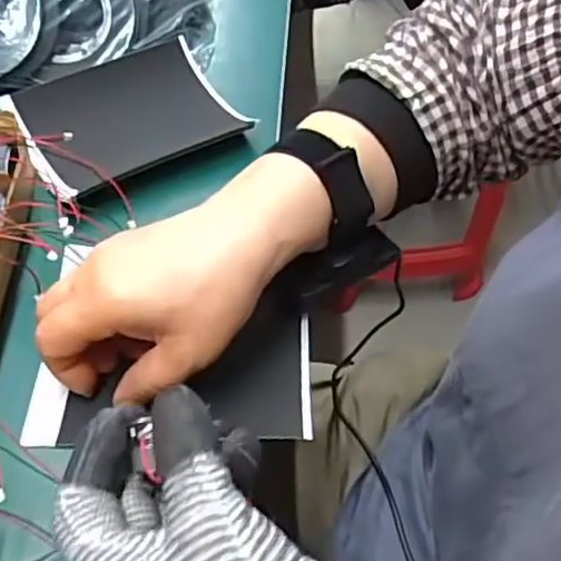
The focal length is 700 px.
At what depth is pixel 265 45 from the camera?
56.5 cm

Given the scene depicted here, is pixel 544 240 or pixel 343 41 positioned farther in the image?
pixel 343 41

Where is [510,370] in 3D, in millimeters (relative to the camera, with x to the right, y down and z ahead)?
(98, 38, 303)

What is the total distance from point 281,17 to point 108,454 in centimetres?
42.9

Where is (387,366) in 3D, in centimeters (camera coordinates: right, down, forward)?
(8.4, 6.7, 55.6)

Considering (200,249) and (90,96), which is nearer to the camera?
(200,249)

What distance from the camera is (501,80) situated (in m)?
0.341

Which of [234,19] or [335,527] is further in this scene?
[234,19]

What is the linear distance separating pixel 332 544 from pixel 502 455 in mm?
211

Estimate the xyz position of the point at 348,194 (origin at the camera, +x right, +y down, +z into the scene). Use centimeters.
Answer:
(3.4, -4.3, 34.6)

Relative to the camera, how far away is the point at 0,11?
469 mm

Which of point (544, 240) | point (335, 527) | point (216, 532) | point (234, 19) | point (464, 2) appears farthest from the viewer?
point (234, 19)

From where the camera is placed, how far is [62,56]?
0.487m

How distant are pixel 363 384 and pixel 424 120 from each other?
248mm

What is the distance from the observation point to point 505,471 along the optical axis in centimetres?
30.6

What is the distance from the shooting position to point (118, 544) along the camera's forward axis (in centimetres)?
25.9

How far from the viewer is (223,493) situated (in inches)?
9.83

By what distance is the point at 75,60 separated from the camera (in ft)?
1.612

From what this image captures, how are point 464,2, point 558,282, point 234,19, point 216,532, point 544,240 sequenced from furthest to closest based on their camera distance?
1. point 234,19
2. point 464,2
3. point 544,240
4. point 558,282
5. point 216,532

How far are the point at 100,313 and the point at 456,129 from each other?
200mm

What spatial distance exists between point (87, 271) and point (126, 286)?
0.086 ft

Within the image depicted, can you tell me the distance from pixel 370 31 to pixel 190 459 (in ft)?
2.402

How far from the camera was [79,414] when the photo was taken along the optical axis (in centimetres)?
35.8
